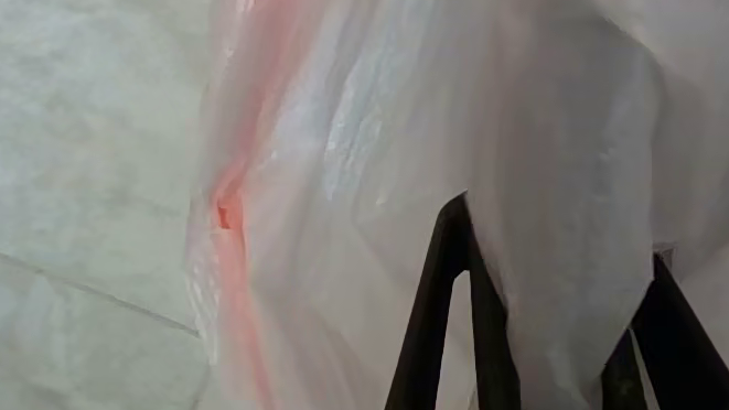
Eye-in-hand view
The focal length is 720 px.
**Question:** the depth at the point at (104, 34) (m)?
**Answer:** About 0.38 meters.

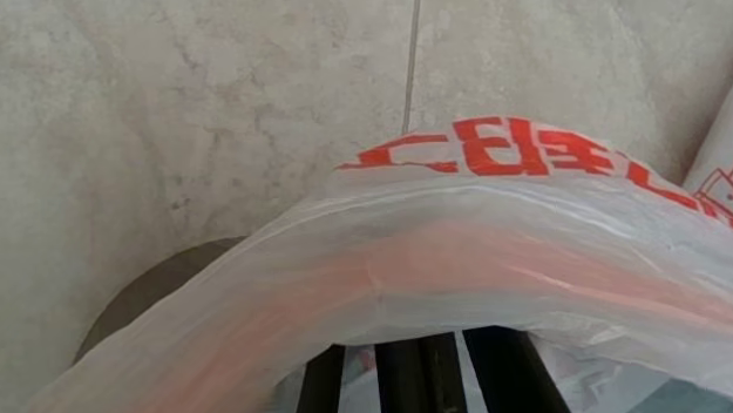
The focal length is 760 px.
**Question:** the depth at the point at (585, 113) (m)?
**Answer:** About 0.47 meters.

